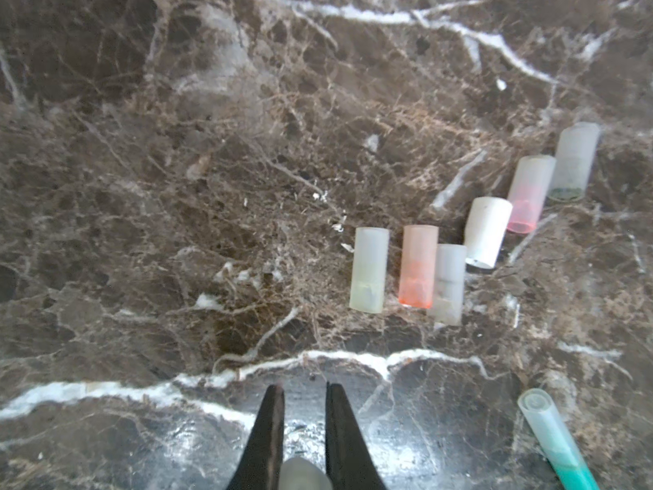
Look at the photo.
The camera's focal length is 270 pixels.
Q: Camera distance of the spot at pixel (228, 161) in centimeters? Just the number.
A: 12.0
Q: closer one? the greenish cap @ (574, 161) / the yellowish cap @ (368, 270)
A: yellowish cap
Q: Which is farther from the spot the photo was taken from, the orange-tinted cap @ (417, 237) or the spot at pixel (603, 170)?
A: spot at pixel (603, 170)
Q: Find the real distance, not the image one, between the white cap @ (485, 231) and the pink-tinted cap @ (529, 192). Use centimeters. Just the number.
A: 3.3
Q: What's the distance between the greenish cap @ (574, 161) and the orange-tinted cap @ (417, 237) in centimeters? Just the number.
A: 10.0
Q: Range to the spot at pixel (277, 125) in centimeters? Just the number.
A: 12.6
